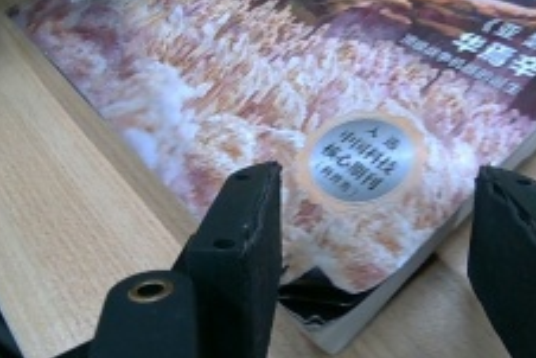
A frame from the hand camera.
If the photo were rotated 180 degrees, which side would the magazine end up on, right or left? Left.
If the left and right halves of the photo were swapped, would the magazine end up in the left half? Yes.
